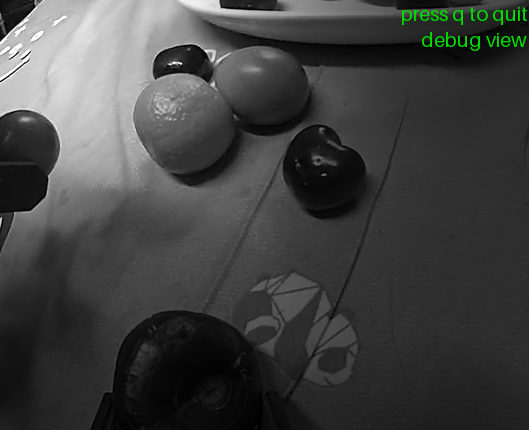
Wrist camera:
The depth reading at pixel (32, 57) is 35.0 centimetres.
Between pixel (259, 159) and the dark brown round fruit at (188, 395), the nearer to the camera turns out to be the dark brown round fruit at (188, 395).
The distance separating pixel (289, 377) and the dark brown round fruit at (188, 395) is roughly 3.9 centimetres.
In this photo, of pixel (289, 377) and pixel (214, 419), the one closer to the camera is pixel (214, 419).
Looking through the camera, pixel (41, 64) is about 32.4 centimetres away.
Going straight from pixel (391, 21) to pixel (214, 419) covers 17.4 centimetres.
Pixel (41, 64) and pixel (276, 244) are 31.0 centimetres apart.
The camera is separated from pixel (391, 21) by 16.5 centimetres.
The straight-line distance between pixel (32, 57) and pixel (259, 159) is 31.9 centimetres.
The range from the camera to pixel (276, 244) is 15.4 centimetres.
